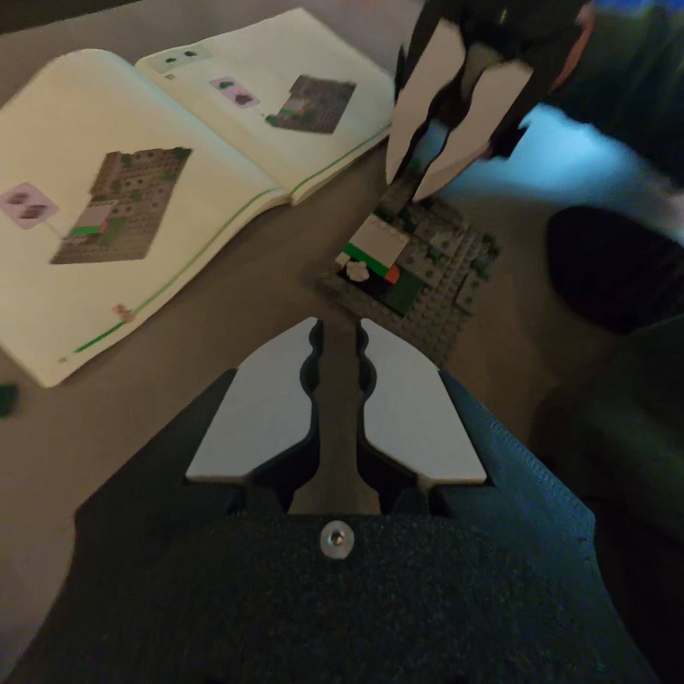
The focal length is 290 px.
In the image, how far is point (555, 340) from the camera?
24.0cm

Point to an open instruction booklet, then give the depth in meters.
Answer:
[148, 185], 0.190 meters

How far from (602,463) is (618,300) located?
6.41 inches

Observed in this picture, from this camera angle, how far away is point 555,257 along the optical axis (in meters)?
0.26

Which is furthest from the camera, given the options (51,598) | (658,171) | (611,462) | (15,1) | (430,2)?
(658,171)

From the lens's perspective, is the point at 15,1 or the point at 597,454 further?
the point at 15,1

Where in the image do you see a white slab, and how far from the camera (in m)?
[377,240], 0.195 m

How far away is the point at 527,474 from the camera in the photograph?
2.53 inches

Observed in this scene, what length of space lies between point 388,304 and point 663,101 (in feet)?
0.94

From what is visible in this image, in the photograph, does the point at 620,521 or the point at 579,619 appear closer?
the point at 579,619

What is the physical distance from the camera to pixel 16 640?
0.12 m

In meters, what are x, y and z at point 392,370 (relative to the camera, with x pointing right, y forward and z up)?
(0.017, 0.094, -0.009)

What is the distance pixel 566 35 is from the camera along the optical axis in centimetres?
16.9

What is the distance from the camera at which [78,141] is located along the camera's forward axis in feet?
0.63

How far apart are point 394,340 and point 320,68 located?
323 millimetres

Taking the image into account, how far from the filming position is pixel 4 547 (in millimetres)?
130

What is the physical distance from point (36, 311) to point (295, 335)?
0.16 meters

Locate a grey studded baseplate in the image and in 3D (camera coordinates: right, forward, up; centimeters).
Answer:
(444, 296), at (7.0, 19.7, 3.1)

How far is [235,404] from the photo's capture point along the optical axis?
80mm

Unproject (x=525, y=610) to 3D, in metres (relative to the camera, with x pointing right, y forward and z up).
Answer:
(0.027, 0.042, -0.039)
